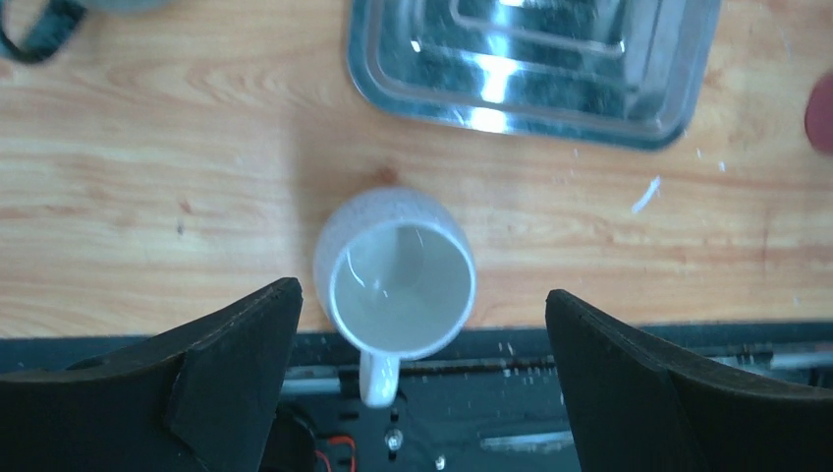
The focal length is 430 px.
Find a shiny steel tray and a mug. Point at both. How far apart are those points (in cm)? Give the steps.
Shiny steel tray: at (530, 60), depth ≈ 29.4 cm
Mug: at (398, 279), depth ≈ 30.3 cm
Offset across the image ≈ 17.9 cm
Depth offset = 30.3 − 29.4 = 0.9 cm
Distance = √(offset across the image² + depth offset²) = √(17.9² + 0.9²) = 17.9 cm
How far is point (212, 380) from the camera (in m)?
0.088
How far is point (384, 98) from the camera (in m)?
0.272
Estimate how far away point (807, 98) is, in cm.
34.7
